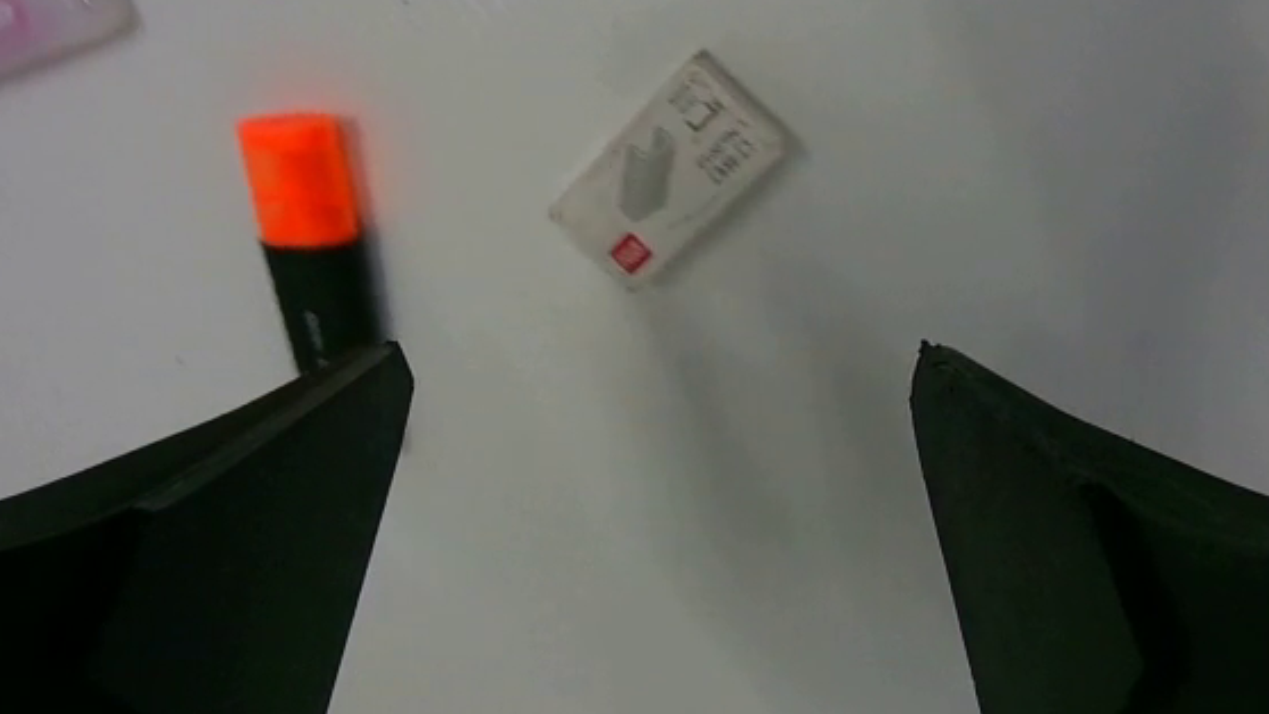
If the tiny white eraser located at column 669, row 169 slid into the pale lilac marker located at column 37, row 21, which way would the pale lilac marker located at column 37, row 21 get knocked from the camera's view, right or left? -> left
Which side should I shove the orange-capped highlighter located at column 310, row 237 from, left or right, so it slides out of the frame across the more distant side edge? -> left
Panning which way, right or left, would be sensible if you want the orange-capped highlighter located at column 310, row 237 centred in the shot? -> left
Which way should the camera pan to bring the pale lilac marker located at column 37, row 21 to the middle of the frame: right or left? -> left
